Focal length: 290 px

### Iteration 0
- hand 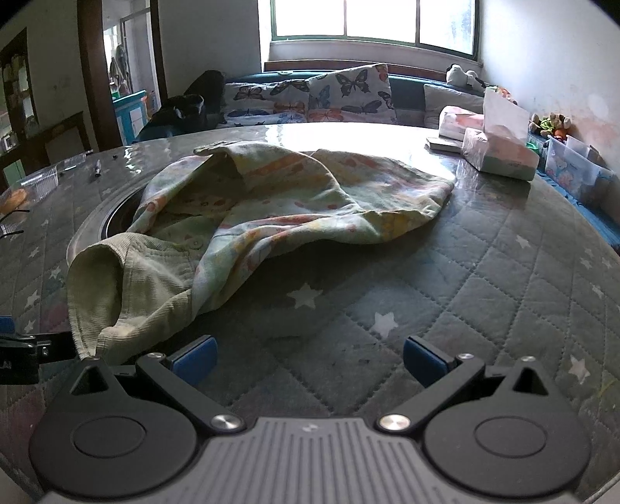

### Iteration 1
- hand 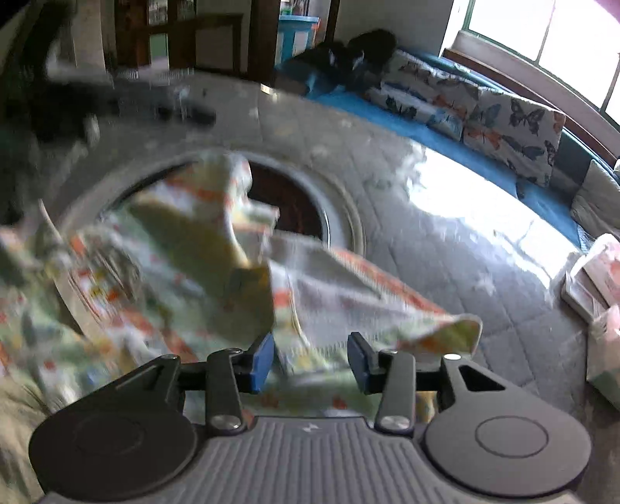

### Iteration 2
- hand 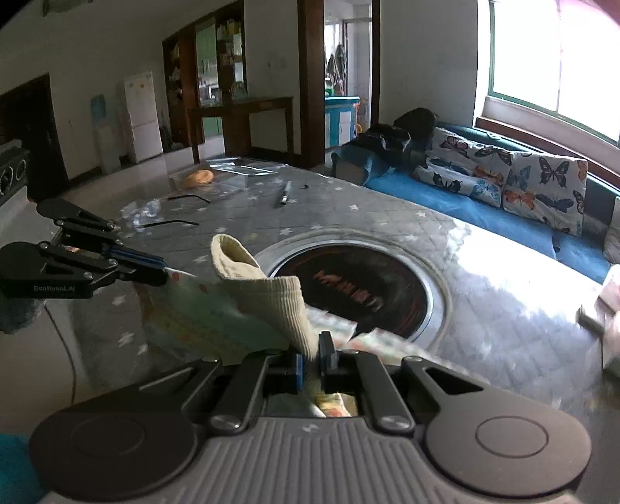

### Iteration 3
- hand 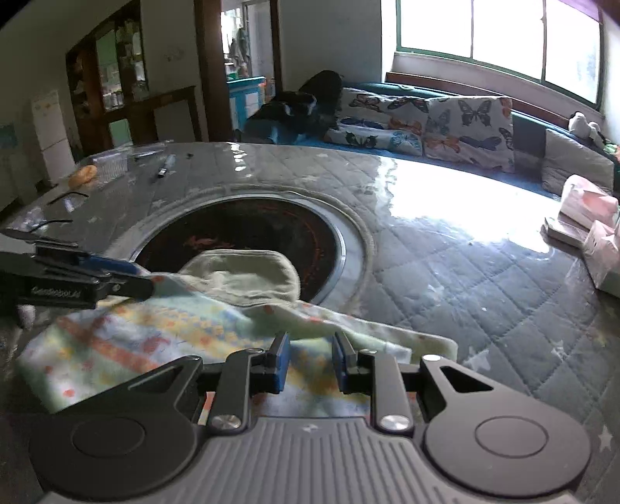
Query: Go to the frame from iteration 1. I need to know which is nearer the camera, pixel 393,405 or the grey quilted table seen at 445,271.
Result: Pretty sure it's pixel 393,405.
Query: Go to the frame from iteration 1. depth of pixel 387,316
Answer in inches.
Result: I'd say 8.0 in.
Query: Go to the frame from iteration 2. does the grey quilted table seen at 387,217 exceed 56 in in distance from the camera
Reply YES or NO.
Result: NO.
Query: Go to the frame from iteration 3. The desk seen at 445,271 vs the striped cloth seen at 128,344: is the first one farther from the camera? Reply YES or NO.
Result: YES.
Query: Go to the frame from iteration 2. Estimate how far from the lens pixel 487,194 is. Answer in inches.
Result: I'd estimate 56.3 in.
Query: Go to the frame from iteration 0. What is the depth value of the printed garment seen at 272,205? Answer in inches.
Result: 10.7 in from the camera.
